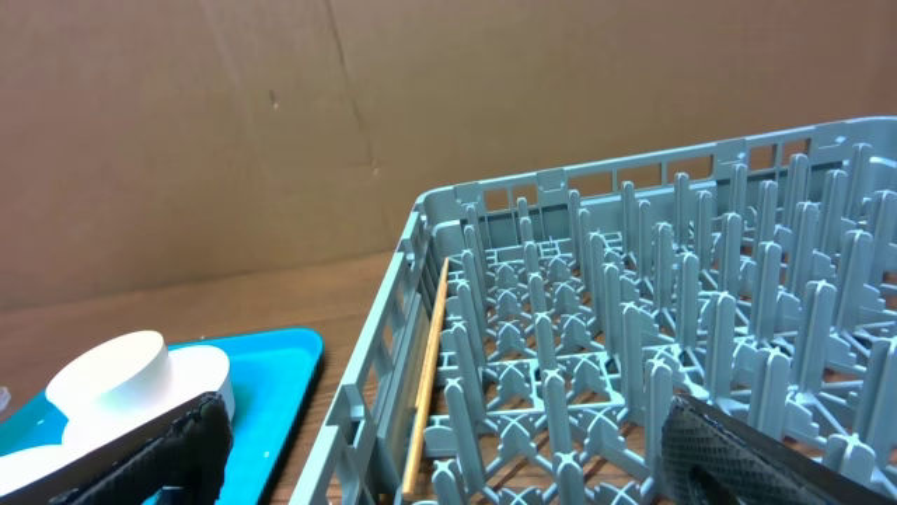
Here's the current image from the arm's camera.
In a Ken Burns effect going from the thin wooden stick at (x=426, y=366) to the cup at (x=126, y=379), does the view drift right or left?
Left
Mirror this picture across its horizontal midline: is the cup at (x=126, y=379) now right or left of centre?
Left
